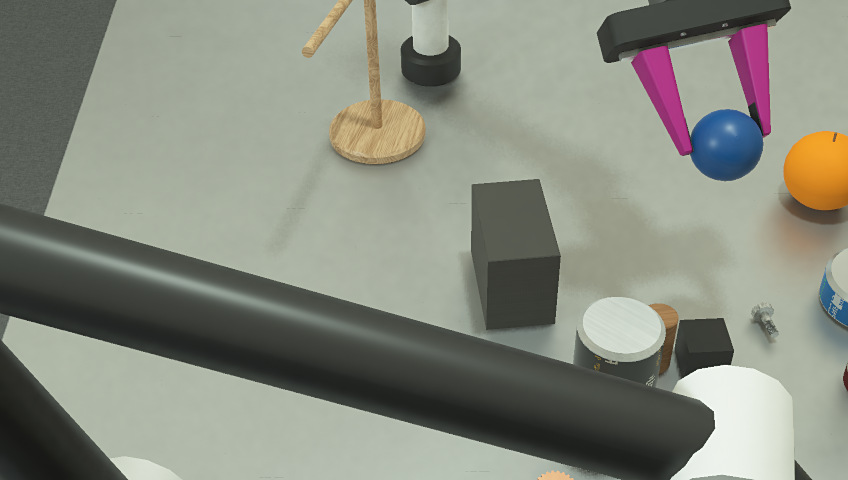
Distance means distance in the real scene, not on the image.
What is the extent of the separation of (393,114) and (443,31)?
0.115 metres

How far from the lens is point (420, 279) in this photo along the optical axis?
1.068 metres

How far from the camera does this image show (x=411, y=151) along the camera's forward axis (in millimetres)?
1201

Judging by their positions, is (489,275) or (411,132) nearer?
(489,275)

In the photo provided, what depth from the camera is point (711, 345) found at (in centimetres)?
94.9

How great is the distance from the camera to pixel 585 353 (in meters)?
0.849

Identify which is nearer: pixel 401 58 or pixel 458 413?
pixel 458 413

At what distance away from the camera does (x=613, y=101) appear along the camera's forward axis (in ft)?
4.168

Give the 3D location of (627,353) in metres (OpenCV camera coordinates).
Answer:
(0.148, 0.083, 0.832)

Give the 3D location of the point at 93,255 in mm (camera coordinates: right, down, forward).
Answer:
(-153, 7, 530)

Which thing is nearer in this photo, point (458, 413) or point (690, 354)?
point (458, 413)

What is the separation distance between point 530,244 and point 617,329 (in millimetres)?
150

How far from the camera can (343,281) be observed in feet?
3.503

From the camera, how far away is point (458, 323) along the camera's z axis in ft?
3.362

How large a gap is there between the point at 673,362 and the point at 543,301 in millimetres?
123

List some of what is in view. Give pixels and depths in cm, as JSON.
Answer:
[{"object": "ball", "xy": [726, 145], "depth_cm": 87.2}, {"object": "bolt", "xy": [765, 316], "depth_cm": 100.5}]

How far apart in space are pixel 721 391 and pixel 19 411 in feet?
1.196

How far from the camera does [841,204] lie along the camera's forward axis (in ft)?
3.604
